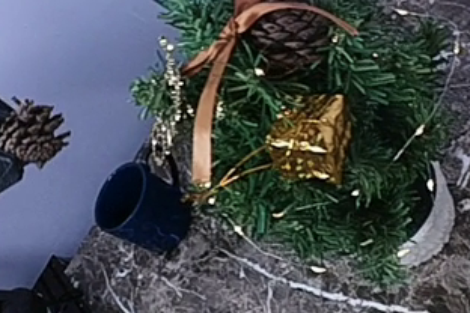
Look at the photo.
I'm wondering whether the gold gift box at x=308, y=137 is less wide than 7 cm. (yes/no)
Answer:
yes
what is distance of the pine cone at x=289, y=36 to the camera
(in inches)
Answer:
~9.2 in
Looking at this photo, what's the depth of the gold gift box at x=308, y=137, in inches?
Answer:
~8.9 in
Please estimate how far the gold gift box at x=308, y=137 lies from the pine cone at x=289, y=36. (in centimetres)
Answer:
~4.8 cm
